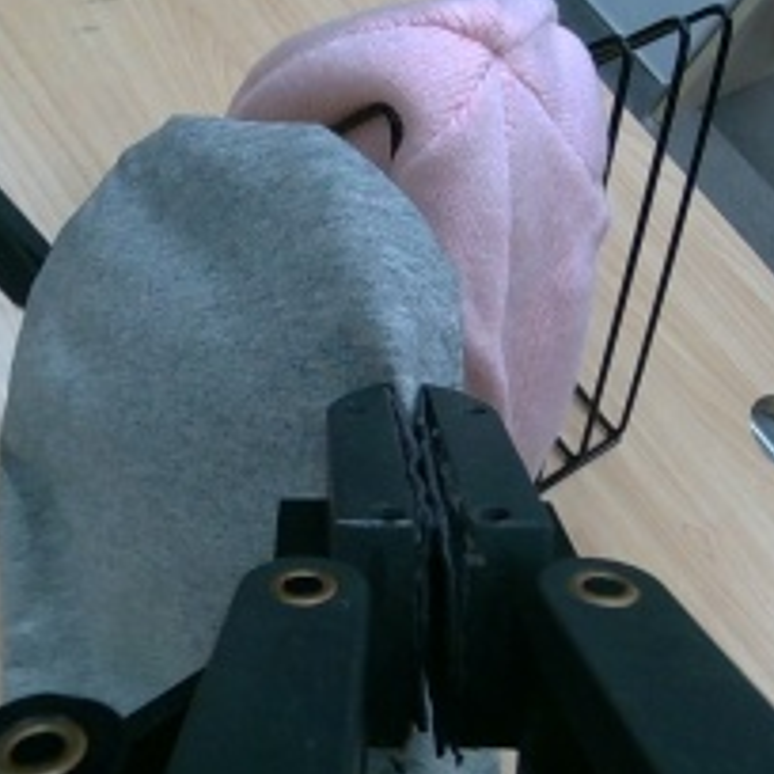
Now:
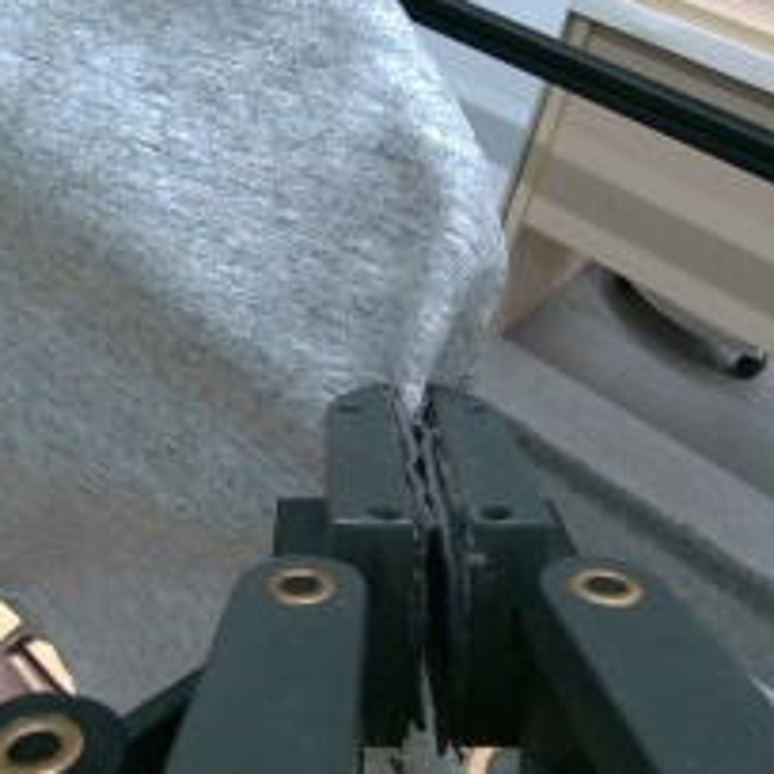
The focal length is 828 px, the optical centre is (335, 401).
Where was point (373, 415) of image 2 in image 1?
moved
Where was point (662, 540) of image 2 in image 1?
out of view
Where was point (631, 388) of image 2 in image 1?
out of view
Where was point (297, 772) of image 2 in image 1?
on the gripper
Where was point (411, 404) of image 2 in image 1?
moved
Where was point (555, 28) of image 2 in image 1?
out of view
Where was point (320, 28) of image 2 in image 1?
out of view
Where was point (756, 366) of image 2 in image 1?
out of view
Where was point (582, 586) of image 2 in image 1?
on the gripper
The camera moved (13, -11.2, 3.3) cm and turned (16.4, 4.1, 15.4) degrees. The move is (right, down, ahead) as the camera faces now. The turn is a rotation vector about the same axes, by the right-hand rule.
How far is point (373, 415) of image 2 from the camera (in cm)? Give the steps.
In image 1: it moved, so can't triangulate
Depth: about 10.0 cm
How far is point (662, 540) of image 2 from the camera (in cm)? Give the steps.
In image 1: out of view, so can't triangulate
Depth: about 137.6 cm
